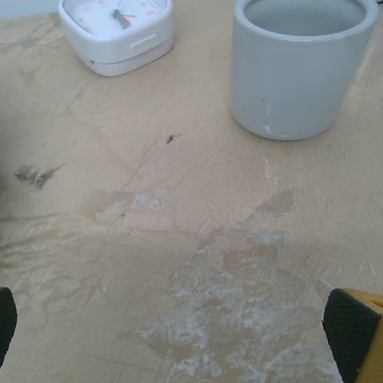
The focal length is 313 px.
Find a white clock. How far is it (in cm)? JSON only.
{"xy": [117, 31], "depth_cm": 25.0}
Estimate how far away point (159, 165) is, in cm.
21.0
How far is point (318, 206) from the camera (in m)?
0.178
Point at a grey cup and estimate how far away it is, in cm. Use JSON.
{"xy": [302, 68], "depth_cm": 16.5}
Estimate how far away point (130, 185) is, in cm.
20.2
